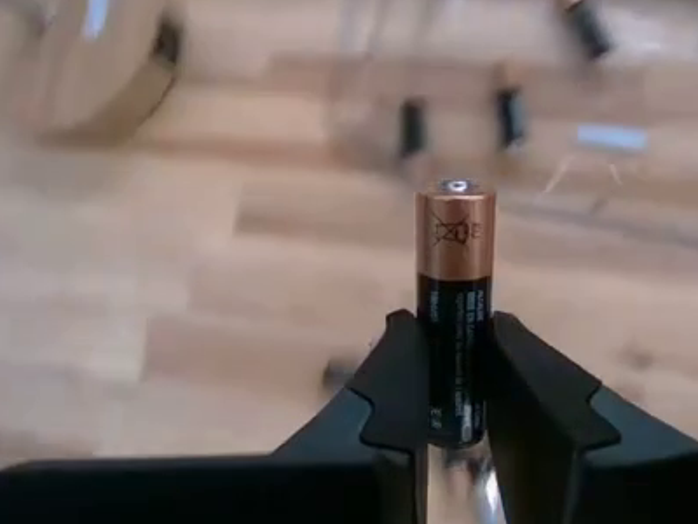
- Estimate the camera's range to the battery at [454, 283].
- 9.3 cm.
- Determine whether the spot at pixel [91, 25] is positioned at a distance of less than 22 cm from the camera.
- Nope.
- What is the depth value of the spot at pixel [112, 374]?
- 36.1 cm.
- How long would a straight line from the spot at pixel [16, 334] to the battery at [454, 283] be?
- 36.2 cm.
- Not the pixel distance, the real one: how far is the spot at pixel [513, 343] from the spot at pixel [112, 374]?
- 32.4 cm.
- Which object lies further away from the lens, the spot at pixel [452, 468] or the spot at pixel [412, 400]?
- The spot at pixel [452, 468].
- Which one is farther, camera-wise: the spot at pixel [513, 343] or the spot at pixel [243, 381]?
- The spot at pixel [243, 381].
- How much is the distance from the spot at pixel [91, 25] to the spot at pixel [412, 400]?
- 34.5 cm.
